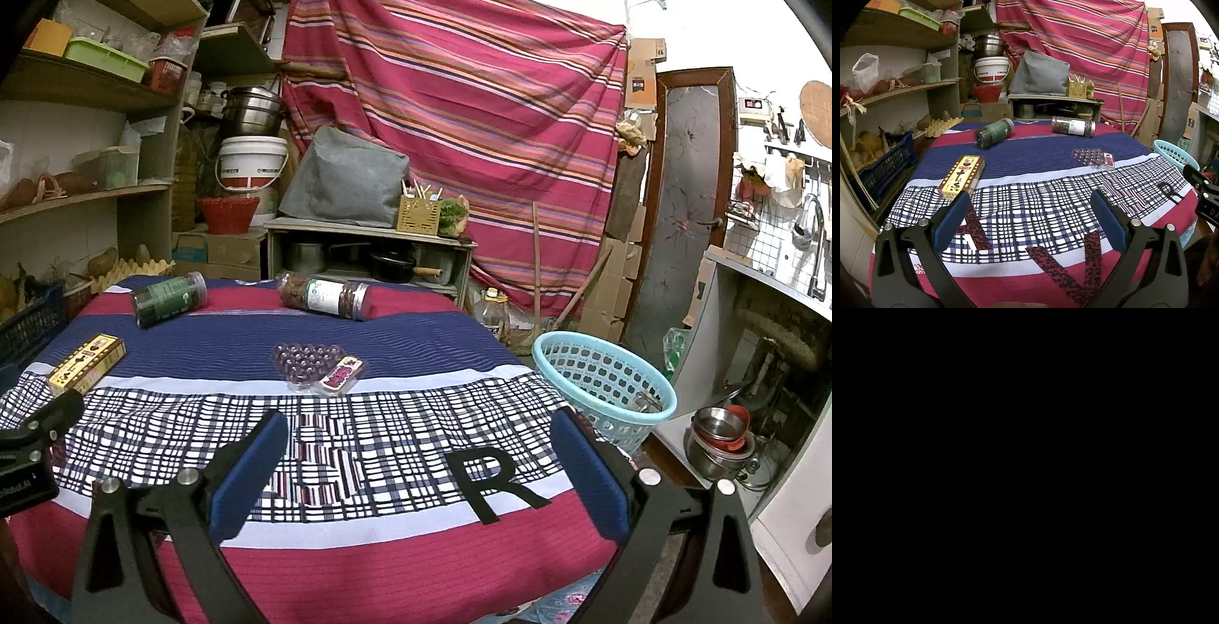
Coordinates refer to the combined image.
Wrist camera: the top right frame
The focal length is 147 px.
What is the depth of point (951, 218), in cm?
7.7
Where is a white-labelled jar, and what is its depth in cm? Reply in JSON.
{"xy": [1073, 126], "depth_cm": 46.6}
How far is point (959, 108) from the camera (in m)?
0.889
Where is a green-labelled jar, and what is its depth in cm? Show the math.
Position in the image: (994, 133)
Edge pixels: (990, 123), (998, 142)
Size in pixels = √((998 - 990)² + (142 - 123)²) = 21 px
Physical size ≈ 5.7 cm
Depth = focal length · physical size / size in pixels = 147 · 5.7 / 21 = 39.9 cm
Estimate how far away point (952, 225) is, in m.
0.077
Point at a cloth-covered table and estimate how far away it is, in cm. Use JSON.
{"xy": [1029, 152], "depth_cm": 38.0}
